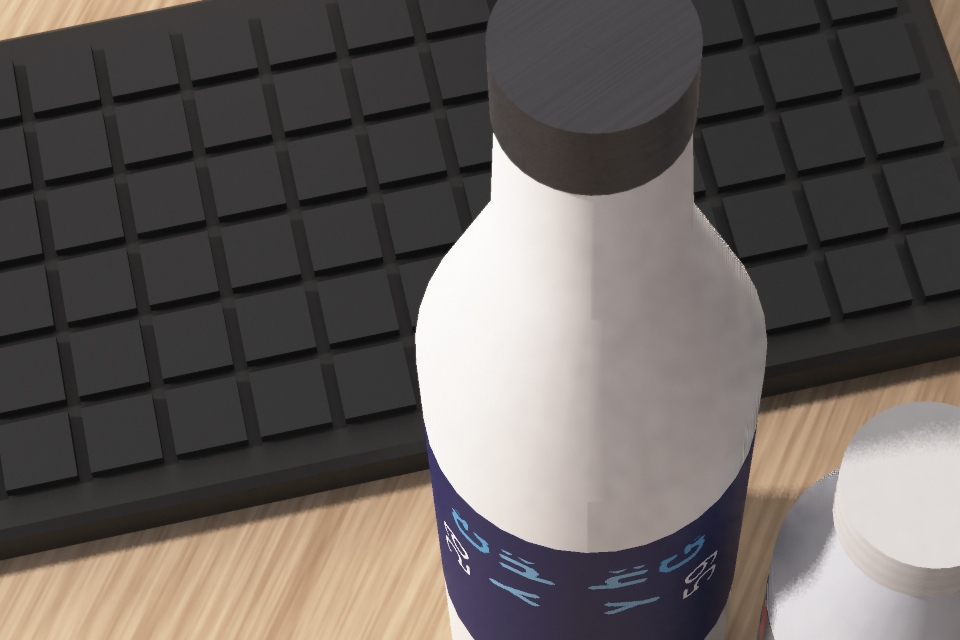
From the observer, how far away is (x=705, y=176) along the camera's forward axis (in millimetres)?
589

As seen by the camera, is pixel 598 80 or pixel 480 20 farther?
pixel 480 20

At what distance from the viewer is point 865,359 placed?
569 mm

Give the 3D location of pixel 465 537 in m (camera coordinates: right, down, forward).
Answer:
(-0.003, 0.040, 0.462)

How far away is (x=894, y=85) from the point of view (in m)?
0.598

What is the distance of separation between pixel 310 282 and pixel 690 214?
0.207 metres

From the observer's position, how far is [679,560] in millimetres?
455

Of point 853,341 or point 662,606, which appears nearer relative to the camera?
point 662,606

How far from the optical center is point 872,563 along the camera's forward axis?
420mm

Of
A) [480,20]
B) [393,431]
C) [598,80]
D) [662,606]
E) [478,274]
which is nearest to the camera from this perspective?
[598,80]

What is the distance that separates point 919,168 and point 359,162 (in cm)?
12.9

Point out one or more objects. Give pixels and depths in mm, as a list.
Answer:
- bottle (591, 344): 394 mm

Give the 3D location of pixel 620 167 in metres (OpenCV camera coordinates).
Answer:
(0.020, -0.021, 0.352)

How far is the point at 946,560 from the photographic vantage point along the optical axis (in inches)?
16.26

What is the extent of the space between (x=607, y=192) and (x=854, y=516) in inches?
3.52

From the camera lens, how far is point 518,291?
0.393m

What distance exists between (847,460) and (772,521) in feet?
0.475

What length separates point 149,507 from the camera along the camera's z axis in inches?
21.96
